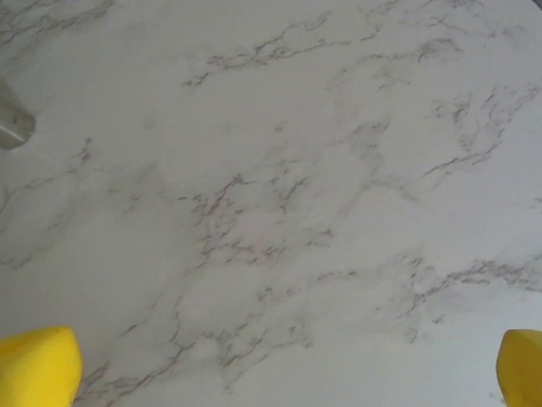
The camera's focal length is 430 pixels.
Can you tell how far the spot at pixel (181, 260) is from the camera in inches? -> 8.7 in
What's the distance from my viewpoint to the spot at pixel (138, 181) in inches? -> 9.3 in
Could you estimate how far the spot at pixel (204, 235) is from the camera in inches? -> 8.8 in
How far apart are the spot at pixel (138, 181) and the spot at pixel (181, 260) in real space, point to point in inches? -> 2.0 in
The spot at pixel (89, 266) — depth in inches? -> 8.9 in
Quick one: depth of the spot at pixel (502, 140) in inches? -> 8.6 in
